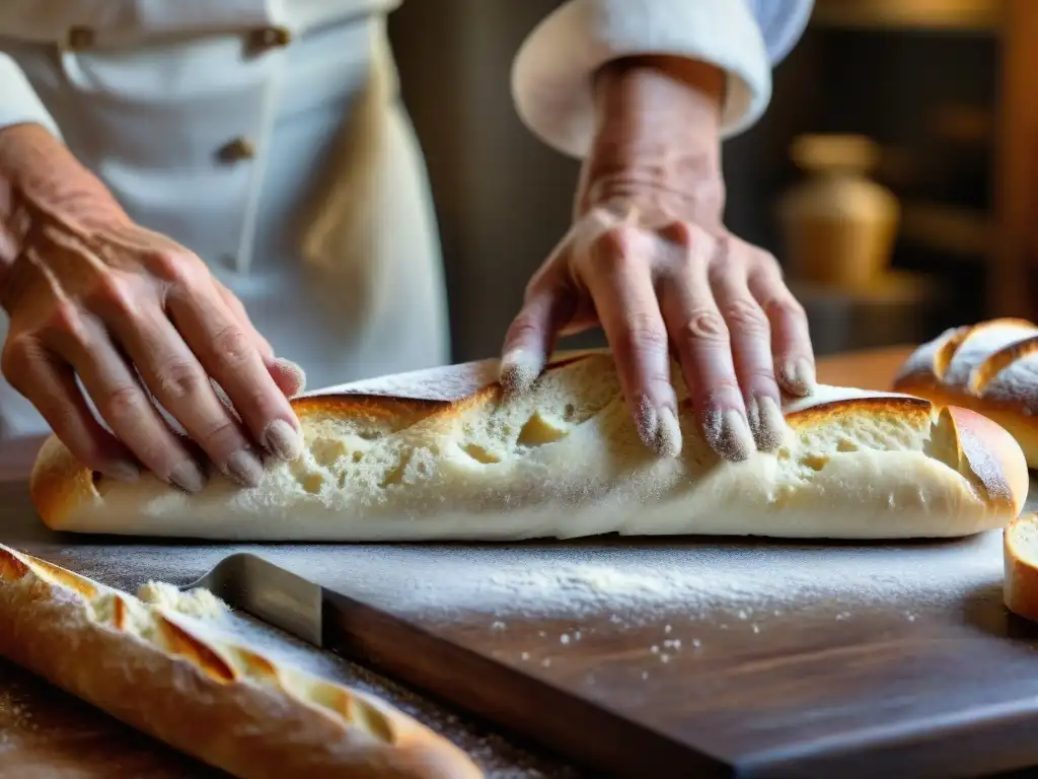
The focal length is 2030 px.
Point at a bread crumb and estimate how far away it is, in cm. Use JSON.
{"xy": [182, 599], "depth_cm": 78.9}
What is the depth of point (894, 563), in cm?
83.8
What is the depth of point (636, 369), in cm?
87.7
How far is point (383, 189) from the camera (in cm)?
126.5
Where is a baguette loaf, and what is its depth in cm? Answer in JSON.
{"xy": [569, 468], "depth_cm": 87.1}
